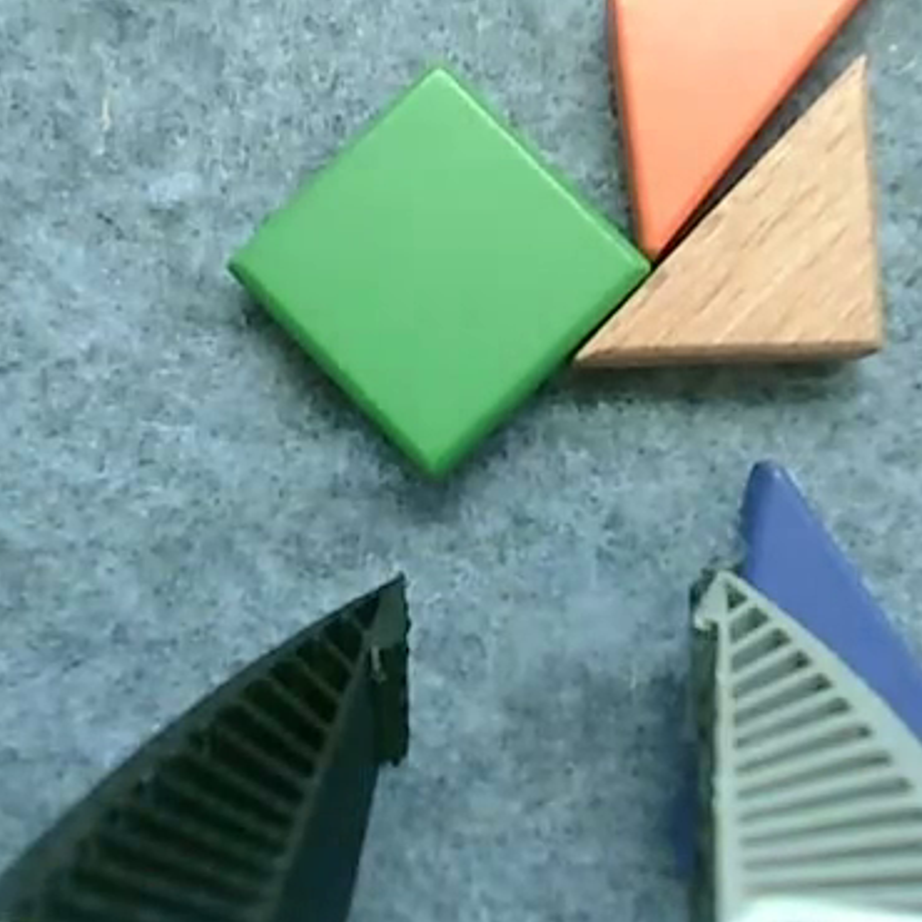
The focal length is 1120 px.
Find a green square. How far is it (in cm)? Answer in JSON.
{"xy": [439, 265], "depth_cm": 12.8}
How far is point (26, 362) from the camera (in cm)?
13.8
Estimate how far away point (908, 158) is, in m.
0.137
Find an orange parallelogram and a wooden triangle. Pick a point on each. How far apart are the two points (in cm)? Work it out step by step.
Orange parallelogram: at (756, 1), depth ≈ 12.9 cm
Wooden triangle: at (771, 252), depth ≈ 12.7 cm
Offset in the image plane ≈ 2.9 cm
Depth offset = 12.9 − 12.7 = 0.2 cm
Distance = √(offset in the image plane² + depth offset²) = √(2.9² + 0.2²) = 2.9 cm
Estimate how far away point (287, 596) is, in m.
0.135
